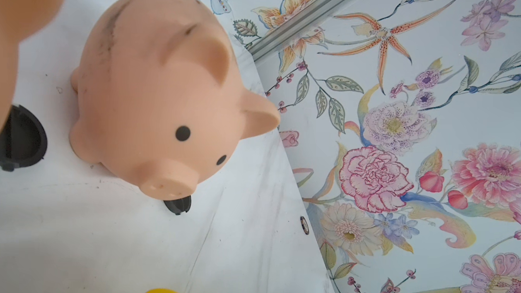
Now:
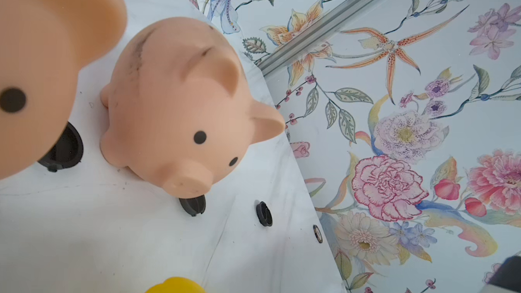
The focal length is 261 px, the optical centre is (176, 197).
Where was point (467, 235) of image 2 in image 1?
[447, 227]
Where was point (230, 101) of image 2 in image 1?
[219, 91]
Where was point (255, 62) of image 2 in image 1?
[246, 45]
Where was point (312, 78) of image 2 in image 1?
[303, 64]
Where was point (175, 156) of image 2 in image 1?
[155, 154]
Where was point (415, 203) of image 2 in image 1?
[400, 195]
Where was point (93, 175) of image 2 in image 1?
[60, 174]
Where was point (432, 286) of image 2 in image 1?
[412, 276]
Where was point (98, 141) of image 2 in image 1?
[68, 132]
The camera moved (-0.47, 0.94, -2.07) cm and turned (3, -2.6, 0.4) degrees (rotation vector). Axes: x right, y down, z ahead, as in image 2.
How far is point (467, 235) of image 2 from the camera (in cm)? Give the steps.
In image 1: (447, 227)
Lens distortion: small
With the camera's turn undone = (447, 227) rotated by (-3, 2.6, -0.4) degrees = (475, 241)
Disparity in x = 475 - 467 = 8 px, too small to triangulate
Depth by eye ≈ 54.3 cm
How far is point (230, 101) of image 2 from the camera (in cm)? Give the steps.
In image 1: (219, 91)
Lens distortion: small, but non-square pixels can throw off triangulation
Depth by eye ≈ 14.9 cm
